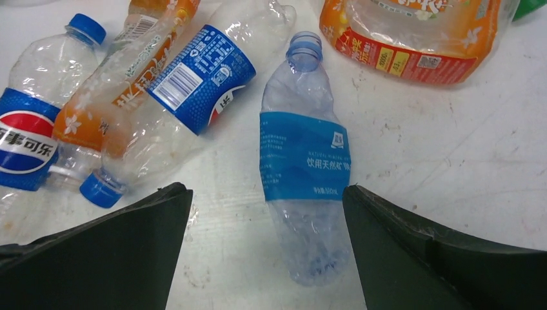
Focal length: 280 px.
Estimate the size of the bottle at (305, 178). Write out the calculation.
Real size ≈ 21.0 cm
Edge pixels: (304, 31), (306, 285)
Size in the image = √((306 - 304)² + (285 - 31)²) = 254 px
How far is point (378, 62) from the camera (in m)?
0.245
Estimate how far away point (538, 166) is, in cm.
23.4
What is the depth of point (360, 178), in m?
0.245
